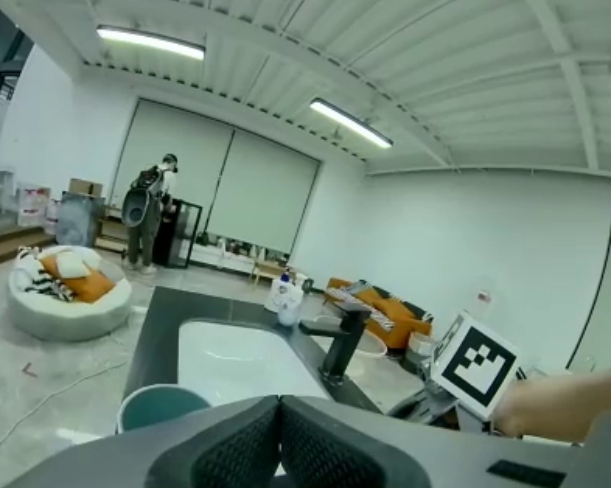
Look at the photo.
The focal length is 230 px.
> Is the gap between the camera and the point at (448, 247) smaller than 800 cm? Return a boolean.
true
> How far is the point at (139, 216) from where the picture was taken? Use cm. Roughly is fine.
241
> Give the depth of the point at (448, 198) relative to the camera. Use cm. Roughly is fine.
340
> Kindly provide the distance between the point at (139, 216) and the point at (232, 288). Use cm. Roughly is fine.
164
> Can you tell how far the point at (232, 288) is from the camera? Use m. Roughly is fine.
3.35
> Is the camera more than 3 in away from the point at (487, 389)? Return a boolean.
true
